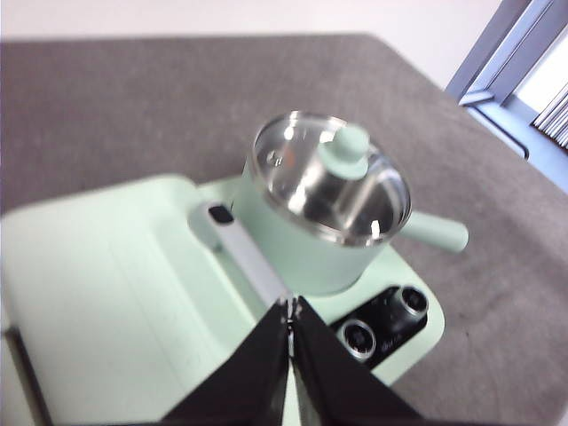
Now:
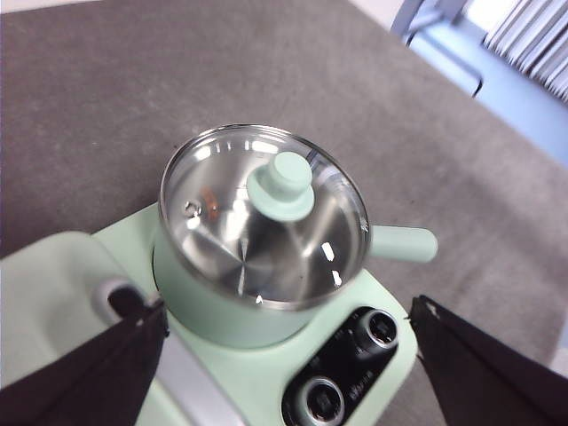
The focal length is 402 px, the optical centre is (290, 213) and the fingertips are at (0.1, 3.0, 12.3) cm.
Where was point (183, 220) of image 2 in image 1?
[267, 167]
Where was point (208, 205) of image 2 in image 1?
[286, 162]
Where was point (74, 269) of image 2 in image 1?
[178, 198]
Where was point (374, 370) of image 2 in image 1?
[403, 334]
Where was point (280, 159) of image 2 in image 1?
[346, 129]
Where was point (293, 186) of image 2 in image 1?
[354, 149]
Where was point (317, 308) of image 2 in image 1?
[362, 260]
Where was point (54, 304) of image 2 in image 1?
[161, 219]
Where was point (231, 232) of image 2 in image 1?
[301, 184]
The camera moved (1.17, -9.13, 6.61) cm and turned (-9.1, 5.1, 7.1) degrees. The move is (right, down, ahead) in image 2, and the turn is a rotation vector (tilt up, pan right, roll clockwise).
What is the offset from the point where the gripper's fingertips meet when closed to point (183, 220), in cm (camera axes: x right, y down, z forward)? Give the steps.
In image 1: (267, 167)
Lens distortion: small
Without the rotation = (267, 167) rotated by (9.1, -5.1, -7.1) degrees = (220, 106)
Shift in y = 106 - 220 = -114 px
Pixels from centre = 106 - 213 = -107 px
Depth = (focal length * move down - pixels from centre * move ahead) / shift = (402 * (-9.13) - (-107) * 6.61) / (-114) = (-3670.26 - (-707.27)) / (-114) = -2962.99 / (-114) = 26.0 cm
Right of the camera = (x - centre x) * depth / focal length = (183 - 290) * 26.0 / 402 = -6.9 cm
Down from the camera = (y - centre y) * depth / focal length = (220 - 213) * 26.0 / 402 = 0.5 cm
From the fingertips = (right, down, depth) - fingertips = (-6.9, 0.5, 26.0) - (0.1, 3.0, 12.3) = (-7.0, -2.5, 13.7) cm
If I closed now, would that point be between the fingertips? no
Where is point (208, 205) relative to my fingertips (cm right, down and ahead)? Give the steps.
In image 1: (286, 162)
Lens distortion: small
Without the rotation = (286, 162) rotated by (9.1, -5.1, -7.1) degrees = (239, 98)
Shift in y = 98 - 205 = -107 px
Pixels from centre = 98 - 213 = -115 px
Depth = (focal length * move down - pixels from centre * move ahead) / shift = (402 * (-9.13) - (-115) * 6.61) / (-107) = (-3670.26 - (-760.15)) / (-107) = -2910.11 / (-107) = 27.2 cm
Right of the camera = (x - centre x) * depth / focal length = (208 - 290) * 27.2 / 402 = -5.5 cm
Down from the camera = (y - centre y) * depth / focal length = (205 - 213) * 27.2 / 402 = -0.5 cm
From the fingertips = (right, down, depth) - fingertips = (-5.5, -0.5, 27.2) - (0.1, 3.0, 12.3) = (-5.6, -3.5, 14.9) cm
If I closed now, would that point be between the fingertips? no
